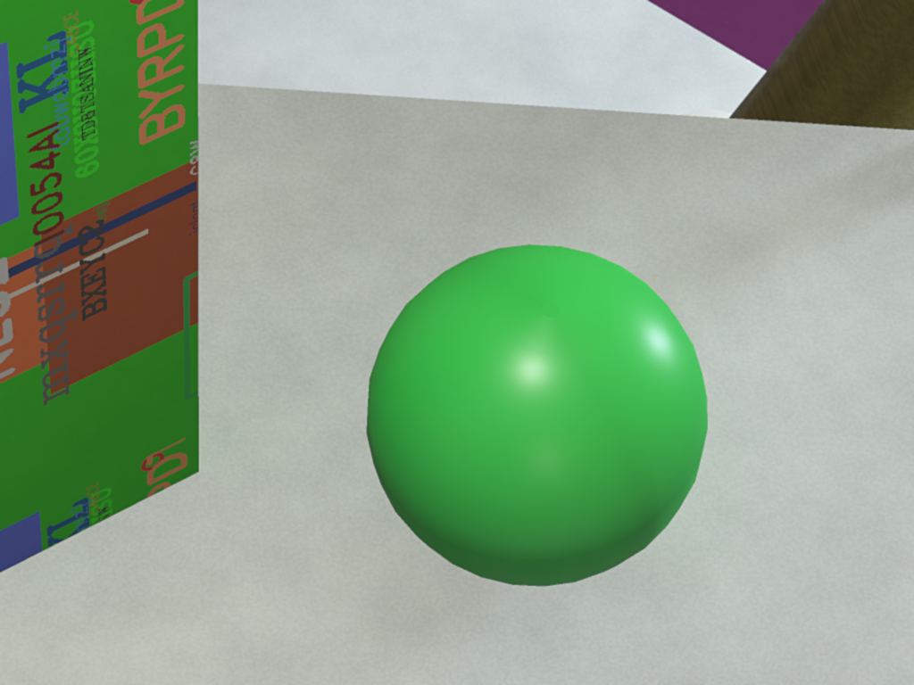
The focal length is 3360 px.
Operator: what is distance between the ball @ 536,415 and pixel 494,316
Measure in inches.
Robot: Somewhere around 0.9 inches.
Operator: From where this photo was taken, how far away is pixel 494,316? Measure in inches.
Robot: Roughly 27.0 inches from the viewpoint.
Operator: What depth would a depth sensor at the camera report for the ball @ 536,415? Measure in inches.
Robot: That's 26.7 inches.
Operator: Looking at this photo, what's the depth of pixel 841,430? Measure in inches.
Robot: That's 30.0 inches.
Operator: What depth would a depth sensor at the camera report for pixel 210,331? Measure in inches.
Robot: About 30.3 inches.
